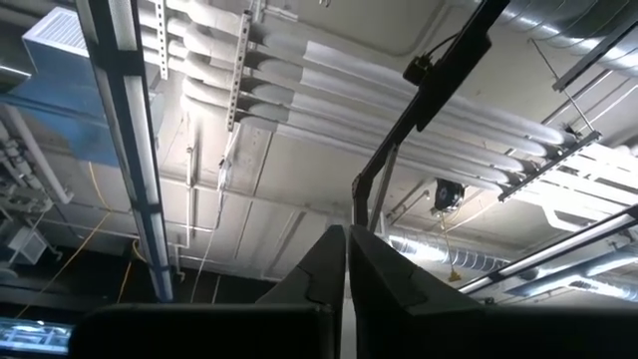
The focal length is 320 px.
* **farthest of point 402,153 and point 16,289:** point 16,289
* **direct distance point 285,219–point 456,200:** 1.80 m
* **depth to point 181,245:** 4.28 m
